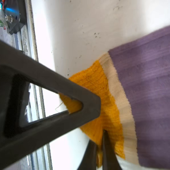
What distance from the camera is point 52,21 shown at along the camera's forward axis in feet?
0.47

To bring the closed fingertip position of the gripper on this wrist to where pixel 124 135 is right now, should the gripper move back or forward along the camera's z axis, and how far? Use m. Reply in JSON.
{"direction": "back", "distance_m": 0.018}

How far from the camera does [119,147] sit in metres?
0.08

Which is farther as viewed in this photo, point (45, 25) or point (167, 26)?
point (45, 25)

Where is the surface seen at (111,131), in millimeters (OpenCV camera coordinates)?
(24, 38, 82)

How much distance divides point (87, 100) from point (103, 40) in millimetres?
59

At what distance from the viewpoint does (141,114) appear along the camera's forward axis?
0.220ft

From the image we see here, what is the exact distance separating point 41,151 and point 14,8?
0.827ft

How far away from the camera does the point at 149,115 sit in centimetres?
6.4

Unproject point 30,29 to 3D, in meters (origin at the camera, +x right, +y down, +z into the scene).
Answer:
(-0.093, -0.092, 0.181)

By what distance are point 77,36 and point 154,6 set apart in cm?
8.0

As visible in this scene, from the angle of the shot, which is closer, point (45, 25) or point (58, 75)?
point (58, 75)

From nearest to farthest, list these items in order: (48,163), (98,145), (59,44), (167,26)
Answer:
1. (167,26)
2. (98,145)
3. (59,44)
4. (48,163)

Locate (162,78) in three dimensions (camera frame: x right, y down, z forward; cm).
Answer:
(5.3, -0.4, 5.8)

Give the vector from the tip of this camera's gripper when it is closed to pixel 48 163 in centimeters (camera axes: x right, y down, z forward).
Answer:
(-7.6, 8.2, 8.9)

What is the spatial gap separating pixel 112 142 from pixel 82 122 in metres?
0.04

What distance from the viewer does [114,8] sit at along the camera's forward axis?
82 mm

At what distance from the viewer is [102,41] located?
9.3 centimetres

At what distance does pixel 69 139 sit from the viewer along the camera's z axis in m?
0.14

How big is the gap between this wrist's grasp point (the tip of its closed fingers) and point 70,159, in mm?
79

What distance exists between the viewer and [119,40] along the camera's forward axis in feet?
0.27

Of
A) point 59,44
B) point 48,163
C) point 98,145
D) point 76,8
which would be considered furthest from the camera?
point 48,163

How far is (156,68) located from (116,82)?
0.03 metres

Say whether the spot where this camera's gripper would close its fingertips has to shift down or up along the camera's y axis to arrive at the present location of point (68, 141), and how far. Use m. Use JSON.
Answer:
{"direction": "down", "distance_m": 0.027}

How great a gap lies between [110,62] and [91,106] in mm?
40

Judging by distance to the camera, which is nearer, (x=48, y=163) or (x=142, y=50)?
(x=142, y=50)

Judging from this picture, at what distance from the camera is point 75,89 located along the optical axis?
0.07 metres
